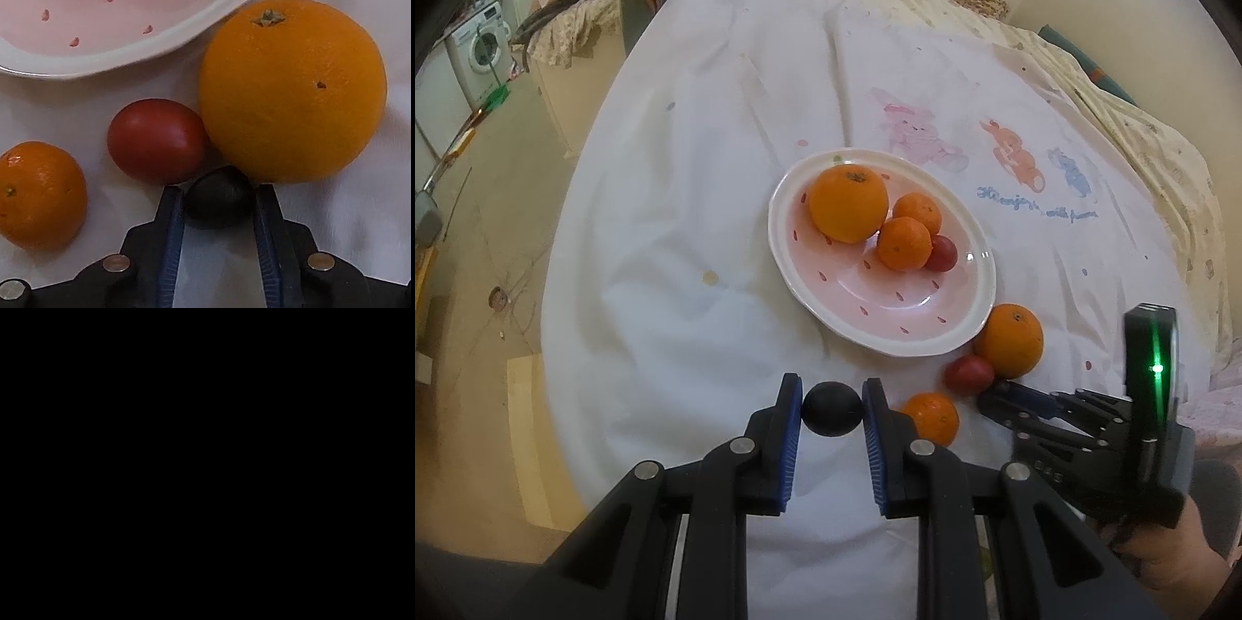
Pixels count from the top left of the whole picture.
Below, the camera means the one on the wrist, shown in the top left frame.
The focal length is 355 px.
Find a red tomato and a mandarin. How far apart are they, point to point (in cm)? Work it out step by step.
Red tomato: at (158, 139), depth ≈ 11.6 cm
Mandarin: at (35, 195), depth ≈ 11.1 cm
Gap across the image ≈ 4.9 cm
Depth gap = 11.6 - 11.1 = 0.5 cm
Total distance = √(gap across the image² + depth gap²) = √(4.9² + 0.5²) = 4.9 cm
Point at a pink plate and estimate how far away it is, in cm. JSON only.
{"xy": [95, 65], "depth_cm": 12.3}
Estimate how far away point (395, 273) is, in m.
0.099
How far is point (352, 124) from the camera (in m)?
0.094
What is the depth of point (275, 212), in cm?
10.0
